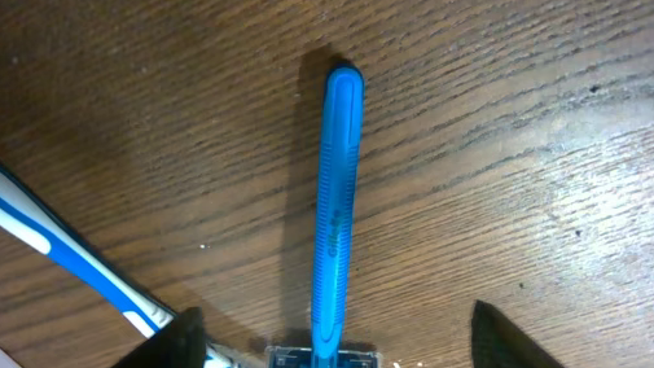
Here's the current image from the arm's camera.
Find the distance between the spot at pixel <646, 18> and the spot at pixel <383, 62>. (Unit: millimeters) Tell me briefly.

About 68 mm, straight-line.

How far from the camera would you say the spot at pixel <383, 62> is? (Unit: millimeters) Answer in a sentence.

The depth is 113 mm.

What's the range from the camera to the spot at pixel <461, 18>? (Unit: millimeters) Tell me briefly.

Close to 108 mm.

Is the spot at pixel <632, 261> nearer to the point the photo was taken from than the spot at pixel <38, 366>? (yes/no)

yes

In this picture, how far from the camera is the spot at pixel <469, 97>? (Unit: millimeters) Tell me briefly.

About 117 mm.

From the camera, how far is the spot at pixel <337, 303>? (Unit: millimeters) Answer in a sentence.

The spot at pixel <337, 303> sits about 139 mm away.

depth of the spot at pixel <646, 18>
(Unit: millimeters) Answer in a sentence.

Its depth is about 107 mm.

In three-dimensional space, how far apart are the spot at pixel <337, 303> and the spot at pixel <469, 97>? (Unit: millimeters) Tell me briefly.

Close to 76 mm.

